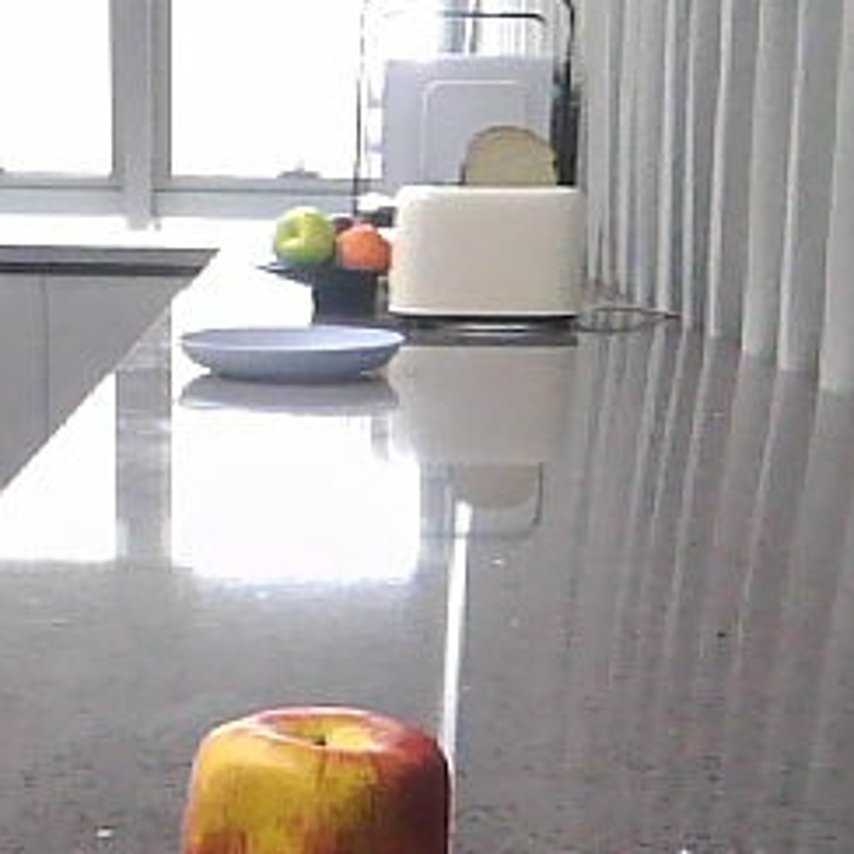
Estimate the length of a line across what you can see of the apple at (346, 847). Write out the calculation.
Physical span ≈ 6.5 cm
Edges: (183, 847), (449, 847)
Span in the image = 449 − 183 = 266 px
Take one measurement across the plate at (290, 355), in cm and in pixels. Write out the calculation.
Physical span ≈ 19.8 cm
Edges: (187, 355), (393, 355)
Span in the image = 393 − 187 = 206 px
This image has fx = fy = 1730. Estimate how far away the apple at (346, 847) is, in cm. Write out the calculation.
Distance = focal length × physical span / span in the image = 1730 × 6.5 / 266 = 42.3 cm
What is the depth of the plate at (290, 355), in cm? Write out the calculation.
Distance = focal length × physical span / span in the image = 1730 × 19.8 / 206 = 166.3 cm
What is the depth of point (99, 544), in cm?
93.1
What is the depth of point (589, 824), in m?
0.543
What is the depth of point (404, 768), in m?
0.416
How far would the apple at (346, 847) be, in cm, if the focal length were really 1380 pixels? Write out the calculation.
Distance = focal length × physical span / span in the image = 1380 × 6.5 / 266 = 33.7 cm
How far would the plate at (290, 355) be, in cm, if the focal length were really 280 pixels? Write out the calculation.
Distance = focal length × physical span / span in the image = 280 × 19.8 / 206 = 26.9 cm
